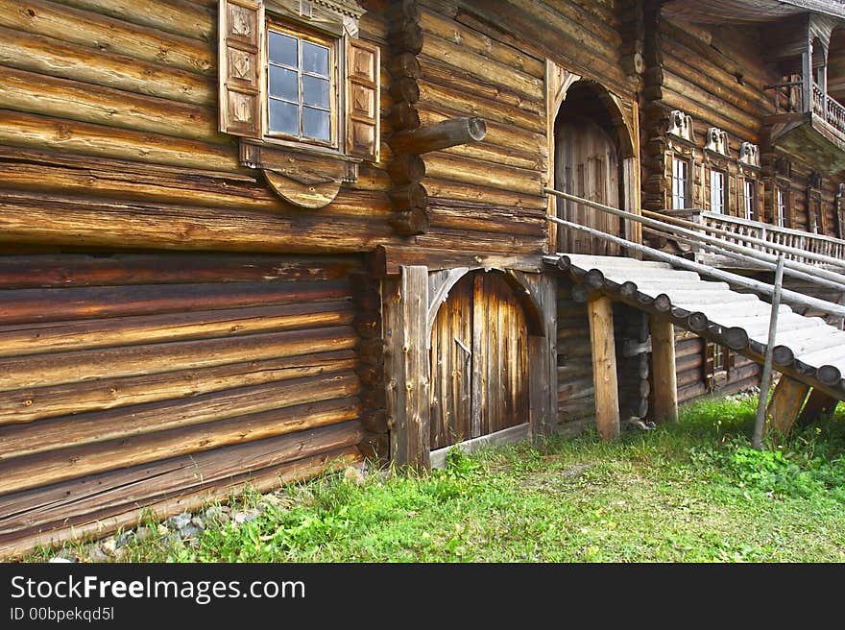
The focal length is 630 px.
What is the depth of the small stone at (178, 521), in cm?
505.5
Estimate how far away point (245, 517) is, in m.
5.273
